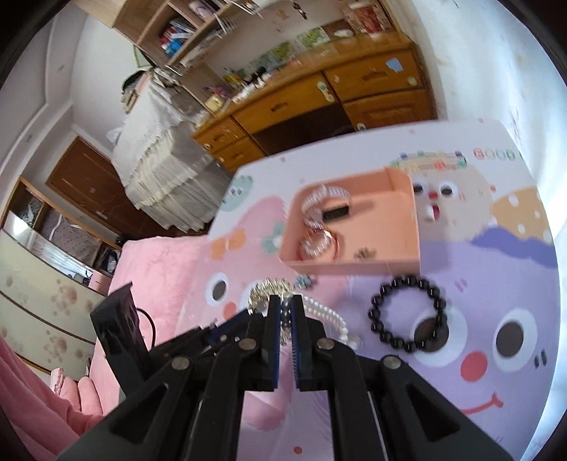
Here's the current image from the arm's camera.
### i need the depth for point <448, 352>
0.156m

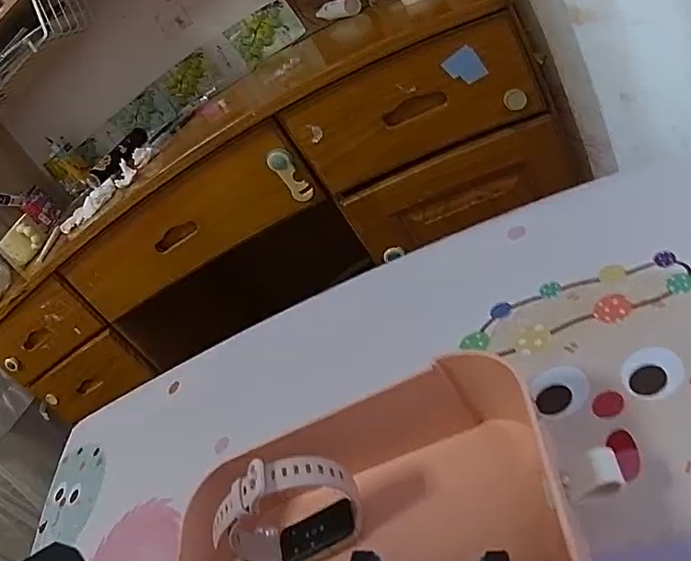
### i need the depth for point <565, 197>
0.358m

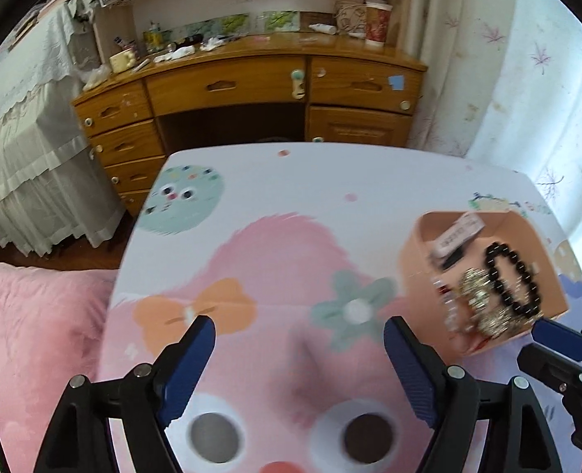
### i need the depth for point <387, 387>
0.157m

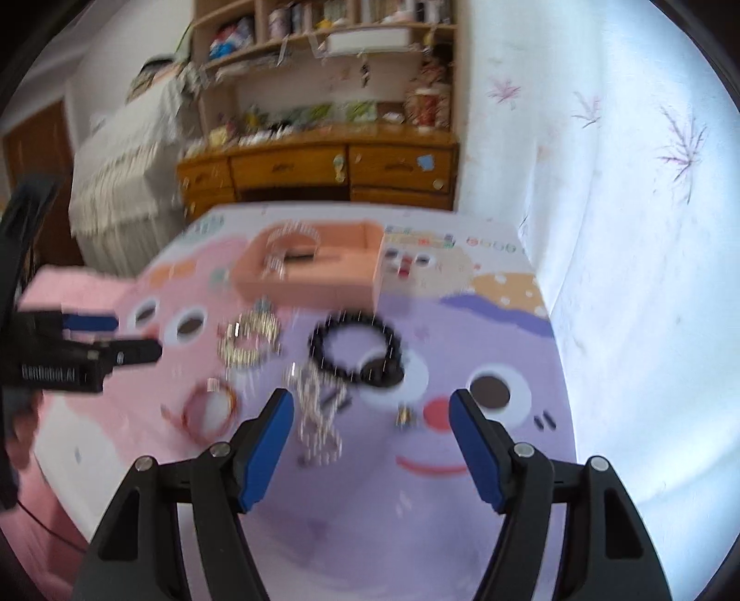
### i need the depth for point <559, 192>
0.265m

